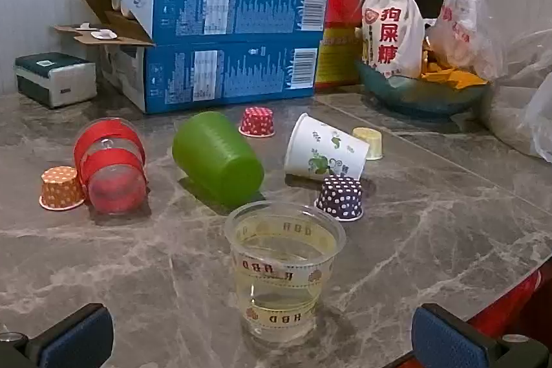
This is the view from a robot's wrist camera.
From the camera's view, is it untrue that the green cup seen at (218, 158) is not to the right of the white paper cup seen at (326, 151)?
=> no
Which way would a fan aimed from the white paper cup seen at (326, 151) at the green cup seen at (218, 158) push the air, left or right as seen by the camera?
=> left
